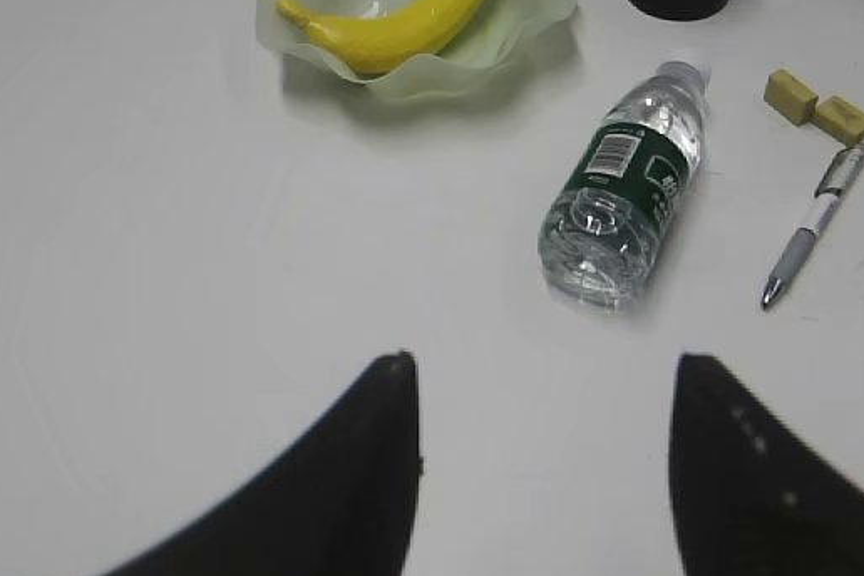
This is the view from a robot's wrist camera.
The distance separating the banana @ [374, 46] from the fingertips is 17 in.
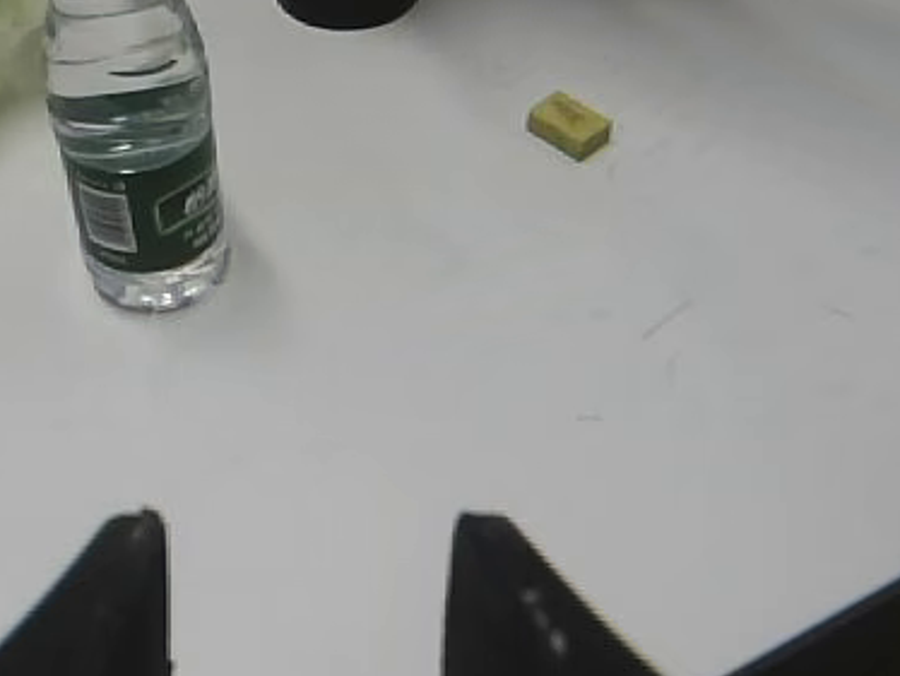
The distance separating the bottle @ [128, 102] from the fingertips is 12 in.
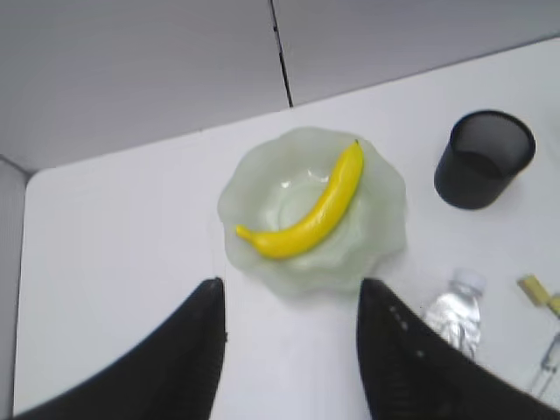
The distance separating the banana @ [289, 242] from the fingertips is 15 in.
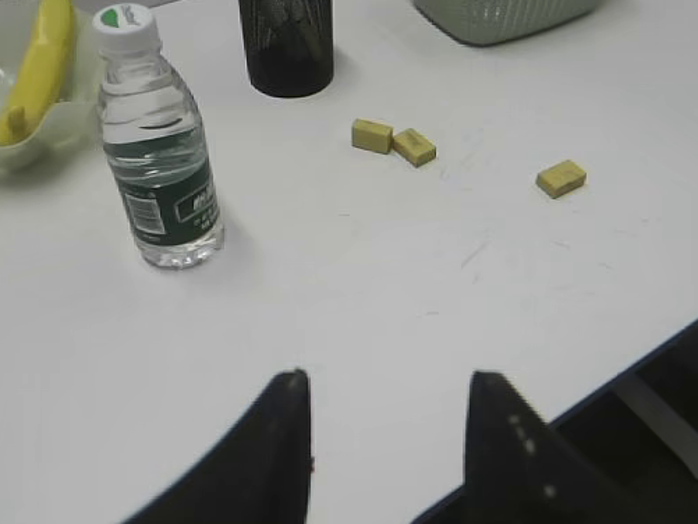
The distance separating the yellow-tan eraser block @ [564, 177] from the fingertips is 17 in.
